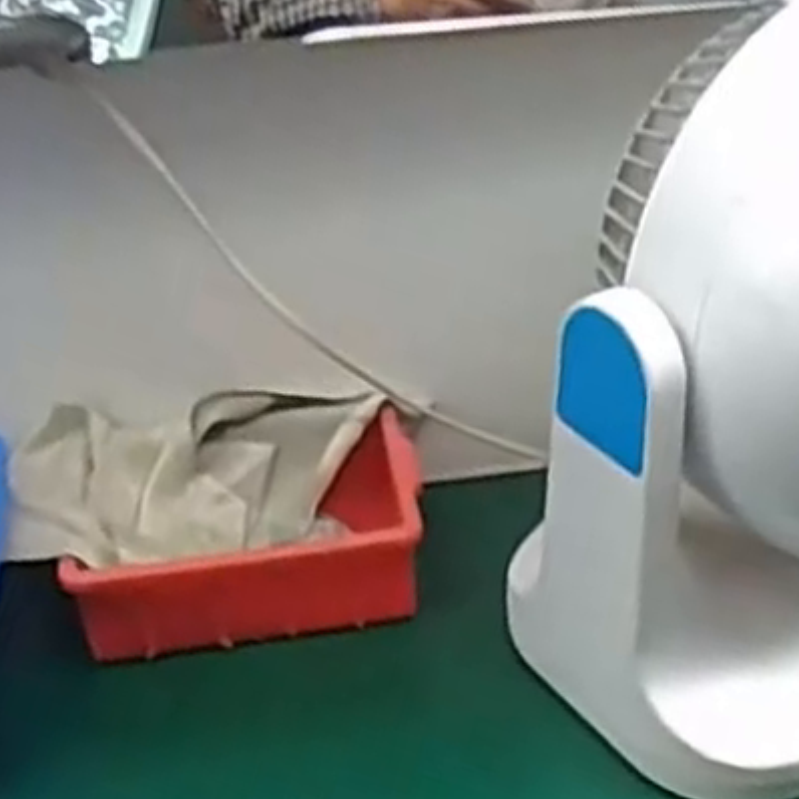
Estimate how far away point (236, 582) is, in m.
0.578
